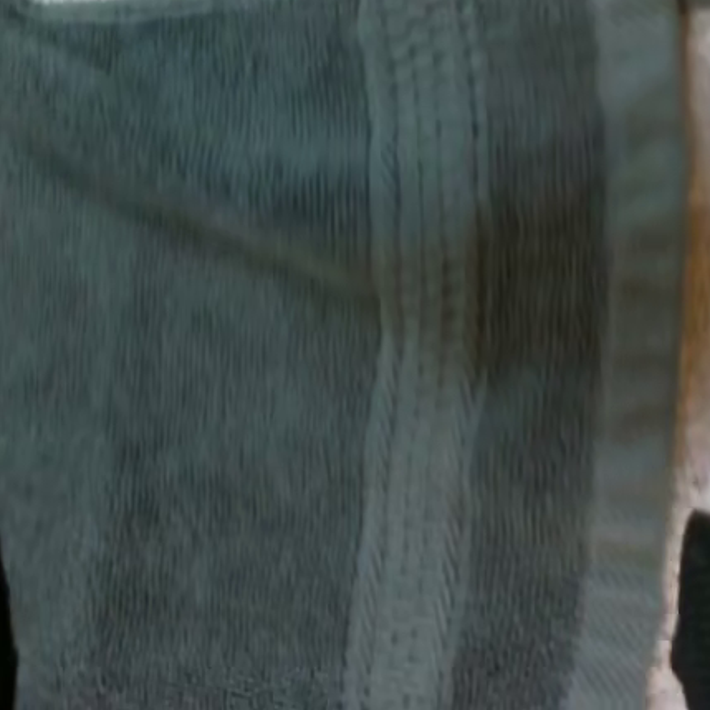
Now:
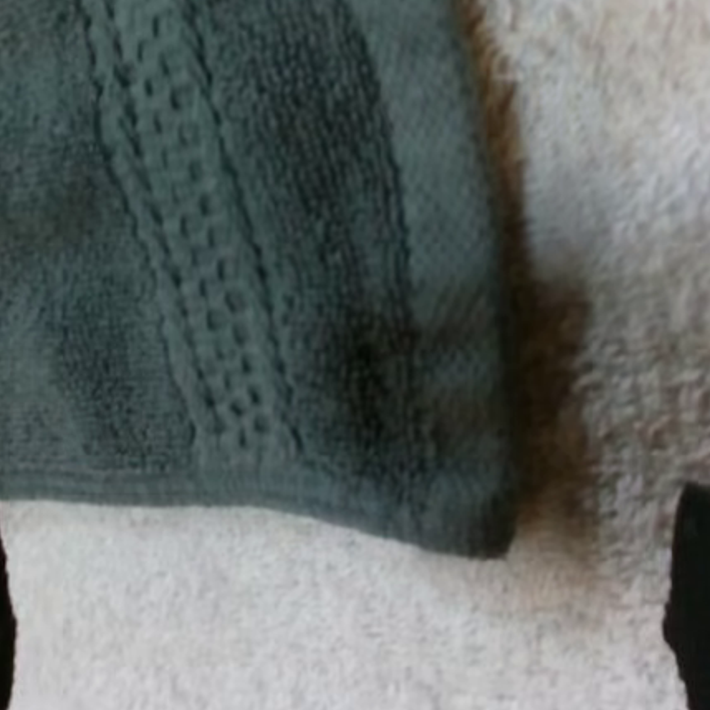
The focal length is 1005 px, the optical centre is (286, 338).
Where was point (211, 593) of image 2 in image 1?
out of view
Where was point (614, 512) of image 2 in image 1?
out of view
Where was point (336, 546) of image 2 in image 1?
out of view
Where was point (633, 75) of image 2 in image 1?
out of view
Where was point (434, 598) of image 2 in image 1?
out of view
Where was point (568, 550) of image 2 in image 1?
out of view
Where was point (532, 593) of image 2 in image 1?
out of view
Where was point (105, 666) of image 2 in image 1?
out of view
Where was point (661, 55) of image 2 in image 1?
out of view
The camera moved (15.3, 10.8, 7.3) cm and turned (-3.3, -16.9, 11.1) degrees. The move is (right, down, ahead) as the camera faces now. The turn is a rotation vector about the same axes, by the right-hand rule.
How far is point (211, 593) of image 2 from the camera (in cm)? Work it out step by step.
Same point in image 1: out of view, so can't triangulate
Estimated depth ≈ 20.6 cm
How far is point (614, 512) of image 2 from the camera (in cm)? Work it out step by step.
Same point in image 1: out of view, so can't triangulate
Estimated depth ≈ 14.9 cm
